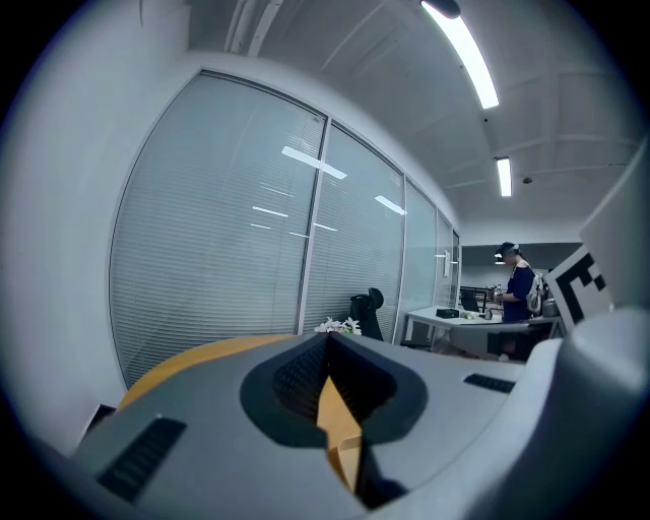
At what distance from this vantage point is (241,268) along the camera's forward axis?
71.2 cm

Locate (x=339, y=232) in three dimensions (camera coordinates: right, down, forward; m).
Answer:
(0.091, -0.202, 1.039)

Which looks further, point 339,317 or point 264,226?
point 339,317

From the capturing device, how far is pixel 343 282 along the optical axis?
106.6 centimetres

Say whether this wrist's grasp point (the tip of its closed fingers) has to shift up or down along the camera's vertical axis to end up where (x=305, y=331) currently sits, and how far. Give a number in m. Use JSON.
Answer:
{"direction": "down", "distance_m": 0.384}

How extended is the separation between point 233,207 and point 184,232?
0.865 feet

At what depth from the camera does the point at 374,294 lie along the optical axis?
2.998 ft

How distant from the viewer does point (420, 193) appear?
70.53 inches

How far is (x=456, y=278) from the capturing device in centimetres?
296.5

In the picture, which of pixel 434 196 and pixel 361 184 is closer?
pixel 361 184

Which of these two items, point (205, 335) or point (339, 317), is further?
point (339, 317)

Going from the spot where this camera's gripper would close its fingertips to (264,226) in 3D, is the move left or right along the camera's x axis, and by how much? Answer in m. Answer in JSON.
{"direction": "left", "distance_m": 0.337}

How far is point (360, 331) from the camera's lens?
1.881 feet

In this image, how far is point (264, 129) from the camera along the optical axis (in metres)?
0.729

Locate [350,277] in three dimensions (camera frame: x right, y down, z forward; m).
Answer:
(0.178, 0.119, 1.101)

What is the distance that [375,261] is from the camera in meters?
1.246

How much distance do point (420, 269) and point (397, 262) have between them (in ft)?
1.921

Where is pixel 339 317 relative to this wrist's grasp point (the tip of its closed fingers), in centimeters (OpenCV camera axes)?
(8.6, 34.6, 94.2)

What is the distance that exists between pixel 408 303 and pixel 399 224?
2.898 feet

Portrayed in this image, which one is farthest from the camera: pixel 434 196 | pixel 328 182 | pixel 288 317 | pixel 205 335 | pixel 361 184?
pixel 434 196

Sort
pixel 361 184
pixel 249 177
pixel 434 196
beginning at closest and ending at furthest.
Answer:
1. pixel 249 177
2. pixel 361 184
3. pixel 434 196

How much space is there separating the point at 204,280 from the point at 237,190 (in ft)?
1.571

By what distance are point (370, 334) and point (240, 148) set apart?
4.432ft

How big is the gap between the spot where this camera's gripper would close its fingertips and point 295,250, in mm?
794

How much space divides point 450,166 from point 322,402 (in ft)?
12.089

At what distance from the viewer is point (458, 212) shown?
3.058m

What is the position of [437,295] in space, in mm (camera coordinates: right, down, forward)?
(1803, 549, 2156)
